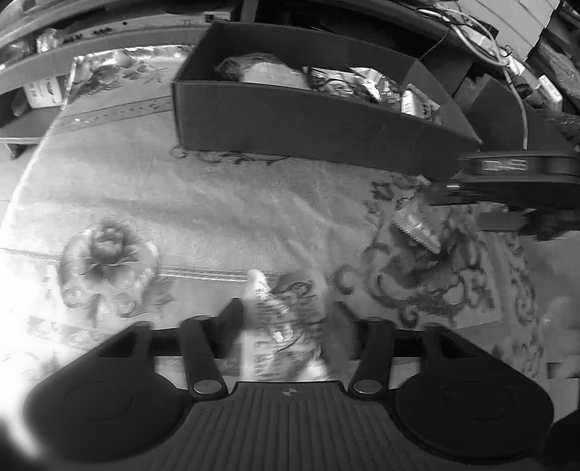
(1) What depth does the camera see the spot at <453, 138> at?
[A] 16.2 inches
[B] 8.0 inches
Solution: [B]
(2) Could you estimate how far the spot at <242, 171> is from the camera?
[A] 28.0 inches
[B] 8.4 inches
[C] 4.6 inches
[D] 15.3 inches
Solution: [B]
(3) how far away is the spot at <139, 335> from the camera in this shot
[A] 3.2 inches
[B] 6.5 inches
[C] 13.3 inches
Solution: [A]
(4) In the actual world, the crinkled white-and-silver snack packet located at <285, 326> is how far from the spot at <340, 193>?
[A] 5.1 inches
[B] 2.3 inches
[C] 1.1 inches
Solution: [A]
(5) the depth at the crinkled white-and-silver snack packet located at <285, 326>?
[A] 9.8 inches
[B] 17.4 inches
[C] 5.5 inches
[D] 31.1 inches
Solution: [C]
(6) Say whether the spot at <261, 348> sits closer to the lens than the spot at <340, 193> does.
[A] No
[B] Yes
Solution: [B]
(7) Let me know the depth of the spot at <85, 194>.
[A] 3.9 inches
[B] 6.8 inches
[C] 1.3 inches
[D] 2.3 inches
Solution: [B]
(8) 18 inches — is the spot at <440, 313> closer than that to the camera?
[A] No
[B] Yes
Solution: [B]
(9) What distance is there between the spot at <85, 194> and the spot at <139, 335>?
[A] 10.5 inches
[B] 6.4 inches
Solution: [B]
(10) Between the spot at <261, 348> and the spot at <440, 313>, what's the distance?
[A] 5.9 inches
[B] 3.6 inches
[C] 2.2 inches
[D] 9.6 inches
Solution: [A]
